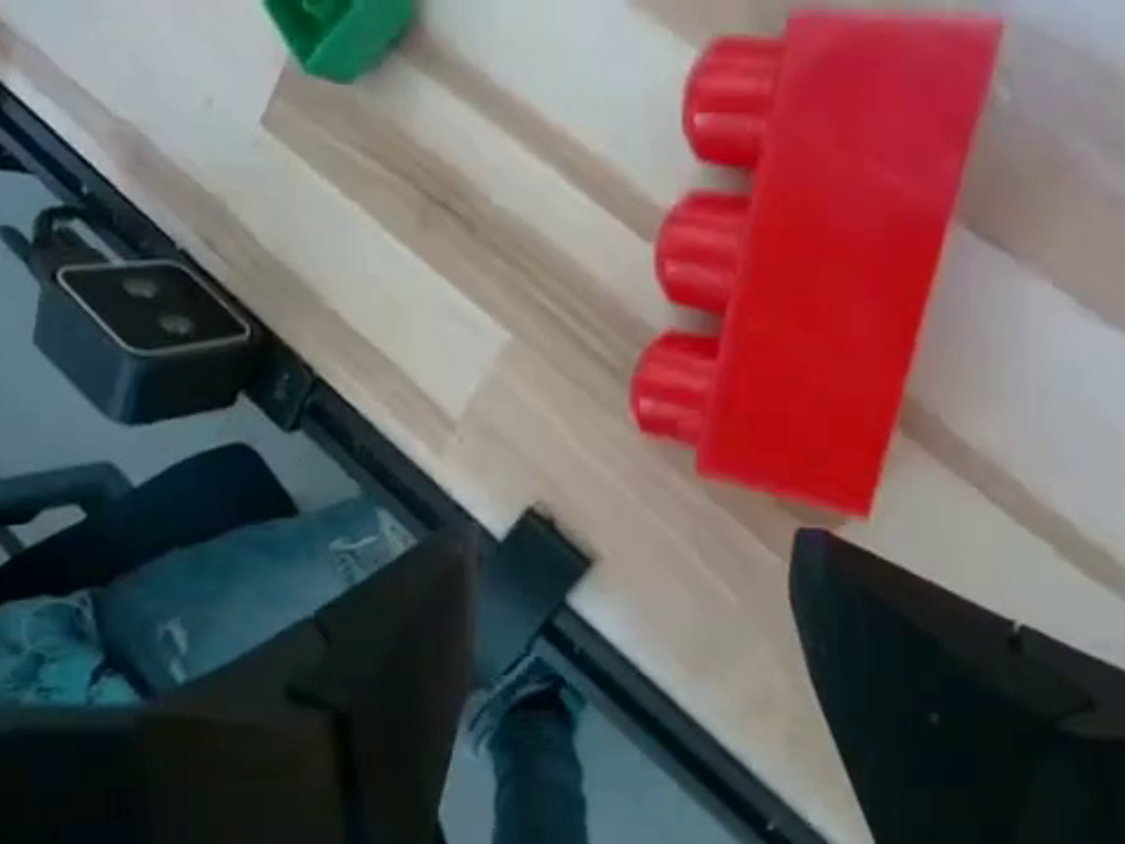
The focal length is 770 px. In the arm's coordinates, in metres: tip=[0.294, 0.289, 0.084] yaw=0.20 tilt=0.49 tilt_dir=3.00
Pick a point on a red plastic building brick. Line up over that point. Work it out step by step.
Red plastic building brick: pixel (833, 106)
Going straight down, the gripper lands at: (744, 460)
Gap right in the image ≈ 0.013 m
Gap up in the image ≈ 0.071 m
Image right, in the arm's axes = (cos(yaw), sin(yaw)) = (cos(0.20), sin(0.20)) = (0.980, 0.199)
Image up, in the arm's axes = (-sin(yaw), cos(yaw)) = (-0.199, 0.980)
Move = gap right · image right + gap up · image up = 0.013 · (0.980, 0.199) + 0.071 · (-0.199, 0.980) = (-0.001, 0.072) m
New position = tip + move = (0.294, 0.289) + (-0.001, 0.072) = (0.293, 0.361) m
Length of the move = √((-0.001)² + 0.072²) = 0.072 m
Lined up already (within 0.02 m)? 0.072 ≥ 0.02, so no
